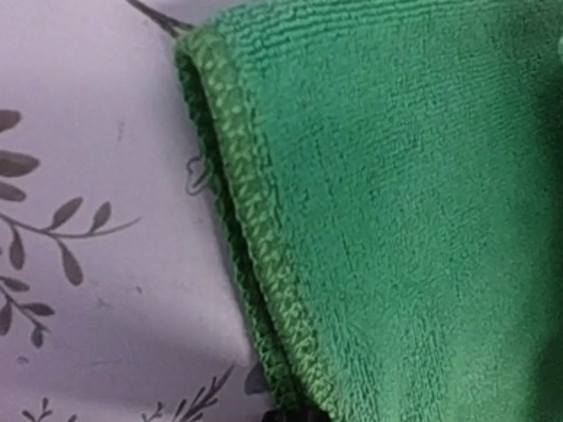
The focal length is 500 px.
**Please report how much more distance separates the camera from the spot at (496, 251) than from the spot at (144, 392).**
Estimated 0.9 inches.

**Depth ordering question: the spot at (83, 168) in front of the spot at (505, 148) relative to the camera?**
yes

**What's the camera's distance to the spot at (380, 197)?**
The spot at (380, 197) sits about 3.5 inches away.

